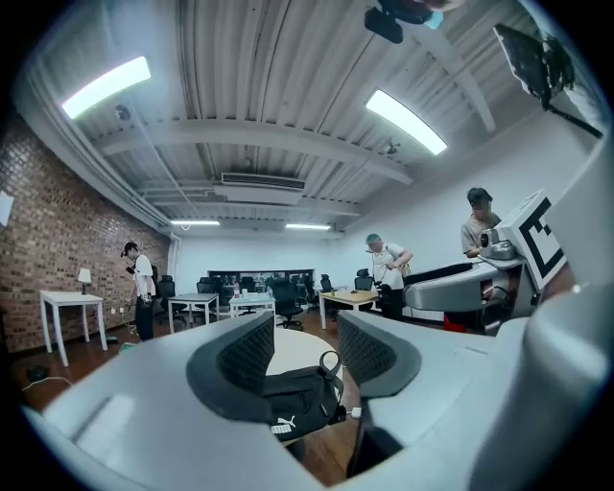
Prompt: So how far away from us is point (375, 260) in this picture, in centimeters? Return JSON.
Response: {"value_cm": 188.6}

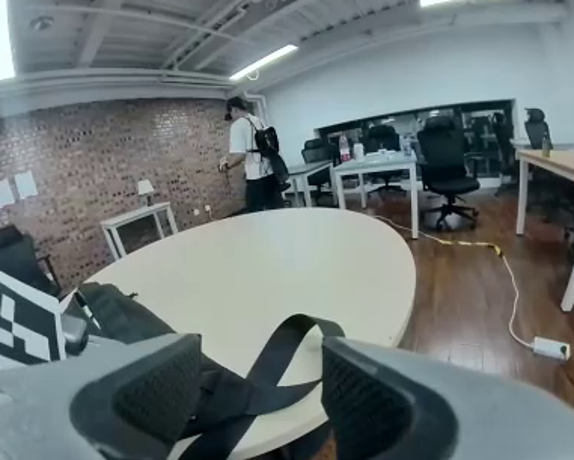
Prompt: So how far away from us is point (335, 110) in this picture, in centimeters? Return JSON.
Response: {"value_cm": 402.2}

